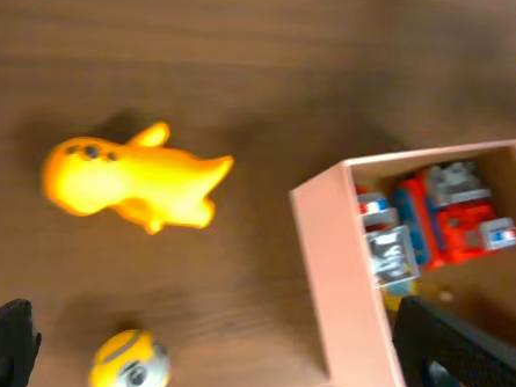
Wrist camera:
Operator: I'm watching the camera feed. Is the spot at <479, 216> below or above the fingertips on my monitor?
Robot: In the photo, the spot at <479, 216> is above the fingertips.
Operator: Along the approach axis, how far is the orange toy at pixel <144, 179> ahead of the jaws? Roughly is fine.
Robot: Close to 200 mm.
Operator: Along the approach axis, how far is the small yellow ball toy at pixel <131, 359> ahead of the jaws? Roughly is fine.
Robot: Close to 117 mm.
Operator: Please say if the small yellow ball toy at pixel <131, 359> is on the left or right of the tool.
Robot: Hmm, left.
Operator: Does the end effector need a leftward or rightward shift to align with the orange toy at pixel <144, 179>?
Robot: The answer is left.
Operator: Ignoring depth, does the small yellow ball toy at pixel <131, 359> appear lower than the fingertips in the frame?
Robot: Yes.
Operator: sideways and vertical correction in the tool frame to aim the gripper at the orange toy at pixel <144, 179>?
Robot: It's 59 mm left and 55 mm down.
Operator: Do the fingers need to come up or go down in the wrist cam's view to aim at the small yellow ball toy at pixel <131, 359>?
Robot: That's a move down.
